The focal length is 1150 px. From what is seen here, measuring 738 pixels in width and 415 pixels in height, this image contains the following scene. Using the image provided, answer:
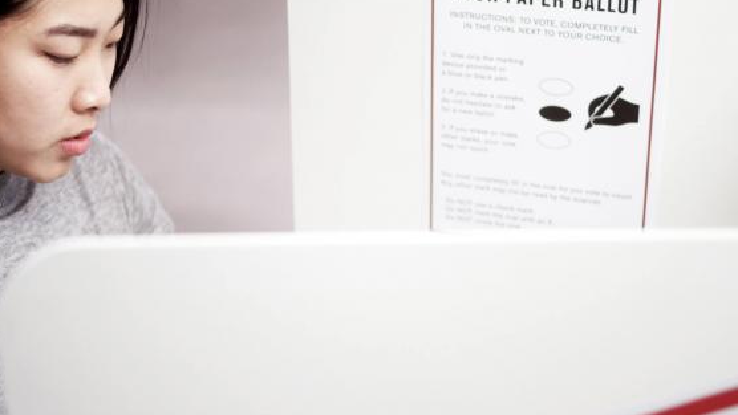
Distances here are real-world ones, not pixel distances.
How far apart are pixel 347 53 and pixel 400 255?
0.53 meters

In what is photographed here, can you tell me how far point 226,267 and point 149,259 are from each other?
43 mm

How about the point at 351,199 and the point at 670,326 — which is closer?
the point at 670,326

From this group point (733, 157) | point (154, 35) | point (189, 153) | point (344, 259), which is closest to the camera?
point (344, 259)

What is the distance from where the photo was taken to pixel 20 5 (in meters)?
0.94

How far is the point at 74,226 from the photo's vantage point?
1.21m

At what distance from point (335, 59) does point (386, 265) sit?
532 mm

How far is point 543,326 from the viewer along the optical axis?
67cm

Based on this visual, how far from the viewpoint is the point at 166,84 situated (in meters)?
3.39

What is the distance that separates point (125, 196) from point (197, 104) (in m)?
2.00

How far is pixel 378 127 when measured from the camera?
116 cm

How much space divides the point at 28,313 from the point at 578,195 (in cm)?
62

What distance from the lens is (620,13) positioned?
41.2 inches

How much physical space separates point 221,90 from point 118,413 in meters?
2.74

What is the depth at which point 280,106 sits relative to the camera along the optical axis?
326 centimetres

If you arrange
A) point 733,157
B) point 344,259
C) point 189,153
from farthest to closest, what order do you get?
point 189,153
point 733,157
point 344,259

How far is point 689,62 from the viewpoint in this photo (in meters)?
1.06

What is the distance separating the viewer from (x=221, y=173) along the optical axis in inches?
116

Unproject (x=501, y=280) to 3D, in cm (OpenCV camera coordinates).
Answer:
(7, 4, 66)

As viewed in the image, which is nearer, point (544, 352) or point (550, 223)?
point (544, 352)

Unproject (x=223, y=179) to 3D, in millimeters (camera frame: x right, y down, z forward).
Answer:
(-370, -71, 2922)

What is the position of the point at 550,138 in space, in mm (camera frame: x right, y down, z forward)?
(171, -66, 1106)
